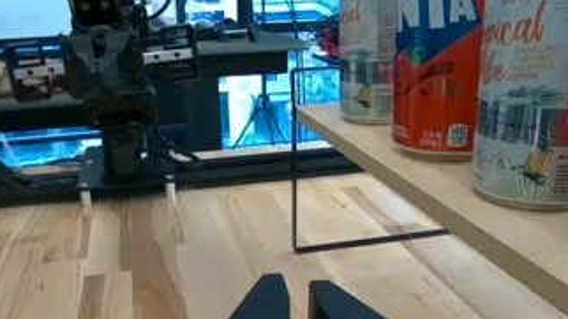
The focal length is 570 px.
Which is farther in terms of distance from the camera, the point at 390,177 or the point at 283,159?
the point at 283,159

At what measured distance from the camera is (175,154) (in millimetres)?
848

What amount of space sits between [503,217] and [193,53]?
392mm

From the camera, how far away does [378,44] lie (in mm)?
423

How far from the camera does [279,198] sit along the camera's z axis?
28.33 inches

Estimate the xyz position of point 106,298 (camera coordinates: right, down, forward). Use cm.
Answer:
(-15.4, 12.1, 48.0)

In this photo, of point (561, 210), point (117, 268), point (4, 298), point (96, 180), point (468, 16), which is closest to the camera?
point (561, 210)

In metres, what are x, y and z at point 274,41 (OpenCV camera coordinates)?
(-0.022, -0.247, 1.223)

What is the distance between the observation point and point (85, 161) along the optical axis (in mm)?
790

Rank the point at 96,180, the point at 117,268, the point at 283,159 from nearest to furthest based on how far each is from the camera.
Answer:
the point at 117,268
the point at 96,180
the point at 283,159

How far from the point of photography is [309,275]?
516 millimetres

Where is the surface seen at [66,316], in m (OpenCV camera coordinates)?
(-0.180, 0.129, 0.452)

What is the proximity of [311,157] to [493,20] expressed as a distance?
59.7 cm

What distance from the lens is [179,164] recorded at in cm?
78.9

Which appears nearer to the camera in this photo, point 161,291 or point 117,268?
point 161,291

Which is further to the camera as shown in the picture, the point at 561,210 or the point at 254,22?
the point at 254,22

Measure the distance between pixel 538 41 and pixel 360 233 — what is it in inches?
15.12

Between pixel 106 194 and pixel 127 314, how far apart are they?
300mm

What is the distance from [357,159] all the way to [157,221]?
33.5cm

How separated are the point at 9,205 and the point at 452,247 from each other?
1.756 feet

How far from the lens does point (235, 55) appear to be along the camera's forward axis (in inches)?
45.36

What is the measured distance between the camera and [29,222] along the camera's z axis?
25.46 inches

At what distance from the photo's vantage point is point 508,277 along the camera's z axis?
1.672ft
